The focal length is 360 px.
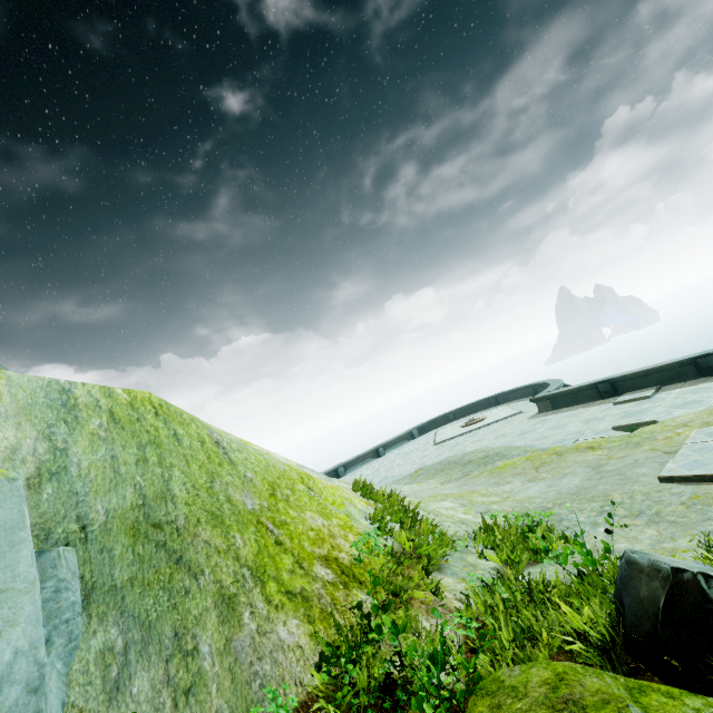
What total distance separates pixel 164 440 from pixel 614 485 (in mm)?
7850

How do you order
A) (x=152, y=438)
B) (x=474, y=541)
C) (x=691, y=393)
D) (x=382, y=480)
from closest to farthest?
1. (x=152, y=438)
2. (x=474, y=541)
3. (x=691, y=393)
4. (x=382, y=480)

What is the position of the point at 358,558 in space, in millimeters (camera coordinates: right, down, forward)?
(21, 2546, 4488)

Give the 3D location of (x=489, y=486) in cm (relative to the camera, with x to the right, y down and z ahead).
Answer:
(352, 343, 941)

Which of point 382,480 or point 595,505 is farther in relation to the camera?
point 382,480

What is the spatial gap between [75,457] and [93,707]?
2.32m

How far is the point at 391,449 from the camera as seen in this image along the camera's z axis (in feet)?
91.2

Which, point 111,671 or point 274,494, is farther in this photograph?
point 274,494

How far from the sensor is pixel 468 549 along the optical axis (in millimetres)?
5543

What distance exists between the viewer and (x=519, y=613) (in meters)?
3.40

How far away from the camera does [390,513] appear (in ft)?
18.0

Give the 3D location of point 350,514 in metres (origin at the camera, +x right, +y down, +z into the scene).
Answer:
(-0.09, 2.38, 5.38)

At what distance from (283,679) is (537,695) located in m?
2.15

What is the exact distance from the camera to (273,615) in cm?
351

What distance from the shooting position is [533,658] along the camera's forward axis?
110 inches

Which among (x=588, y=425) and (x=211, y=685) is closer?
(x=211, y=685)

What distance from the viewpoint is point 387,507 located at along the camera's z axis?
5734mm

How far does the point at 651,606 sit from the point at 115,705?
3.89 meters

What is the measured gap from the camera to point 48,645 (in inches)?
109

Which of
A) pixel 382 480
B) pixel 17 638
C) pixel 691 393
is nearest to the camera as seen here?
pixel 17 638

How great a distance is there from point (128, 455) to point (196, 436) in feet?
2.86

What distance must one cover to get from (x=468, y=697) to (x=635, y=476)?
19.3 ft

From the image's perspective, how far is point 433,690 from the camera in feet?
8.77
